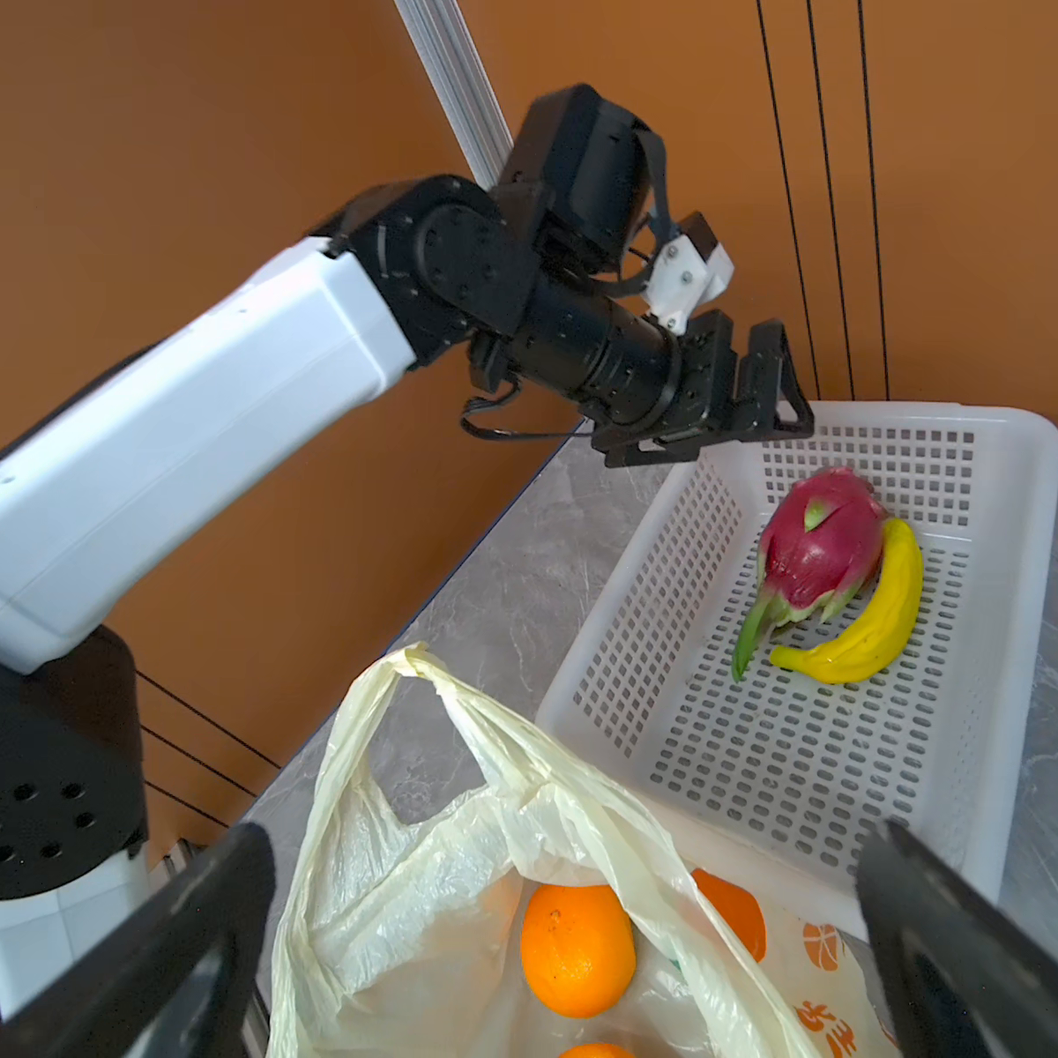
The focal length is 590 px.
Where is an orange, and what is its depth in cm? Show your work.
Pixel: (575, 938)
Endpoints: (520, 951), (634, 951)
Size in pixels = 634 - 520 = 114 px
Actual size: about 7.0 cm
Distance from the camera = focal length * actual size / size in pixels = 590 * 7.0 / 114 = 36.2 cm
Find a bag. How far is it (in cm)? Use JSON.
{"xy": [398, 975], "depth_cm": 30.7}
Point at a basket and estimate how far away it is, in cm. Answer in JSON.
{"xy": [774, 762], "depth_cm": 42.6}
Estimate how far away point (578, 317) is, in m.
0.295
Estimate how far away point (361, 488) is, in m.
0.675
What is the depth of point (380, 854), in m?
0.285
